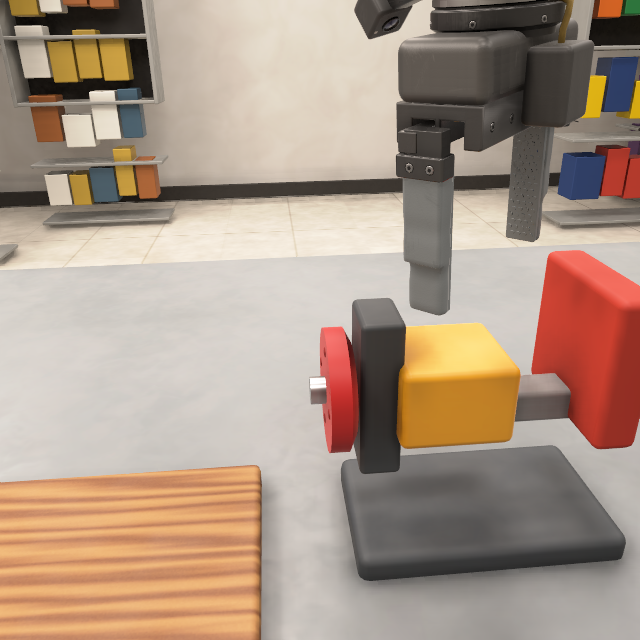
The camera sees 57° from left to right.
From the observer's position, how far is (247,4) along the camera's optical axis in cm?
485.4

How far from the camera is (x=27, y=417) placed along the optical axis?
2.059ft

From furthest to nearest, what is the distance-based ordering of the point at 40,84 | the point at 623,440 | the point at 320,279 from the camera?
the point at 40,84
the point at 320,279
the point at 623,440

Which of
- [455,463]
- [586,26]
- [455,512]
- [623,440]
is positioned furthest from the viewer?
[586,26]

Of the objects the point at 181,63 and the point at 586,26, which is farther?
the point at 181,63

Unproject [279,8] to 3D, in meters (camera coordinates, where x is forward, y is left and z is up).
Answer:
(4.886, 0.334, 2.569)

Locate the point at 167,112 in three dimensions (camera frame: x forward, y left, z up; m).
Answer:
(5.136, 1.322, 1.799)

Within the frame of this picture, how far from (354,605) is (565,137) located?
4.444 metres

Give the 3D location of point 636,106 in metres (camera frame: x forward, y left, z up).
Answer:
(4.111, -2.196, 1.481)

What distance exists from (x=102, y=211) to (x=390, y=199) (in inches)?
98.21

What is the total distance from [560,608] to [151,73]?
4.552 meters

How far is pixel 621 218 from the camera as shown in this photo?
441.8cm

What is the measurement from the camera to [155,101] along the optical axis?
4344mm

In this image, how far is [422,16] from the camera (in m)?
5.003

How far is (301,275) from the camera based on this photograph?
3.329 feet

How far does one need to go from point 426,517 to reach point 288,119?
16.986 ft

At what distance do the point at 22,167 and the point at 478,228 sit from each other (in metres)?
3.940

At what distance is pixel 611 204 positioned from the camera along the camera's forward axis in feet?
16.562

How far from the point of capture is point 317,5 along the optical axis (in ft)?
16.080

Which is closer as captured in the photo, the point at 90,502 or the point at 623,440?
the point at 623,440

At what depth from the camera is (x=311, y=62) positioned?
507.4cm

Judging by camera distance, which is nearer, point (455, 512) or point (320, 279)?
point (455, 512)

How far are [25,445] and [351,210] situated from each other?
4.598 metres
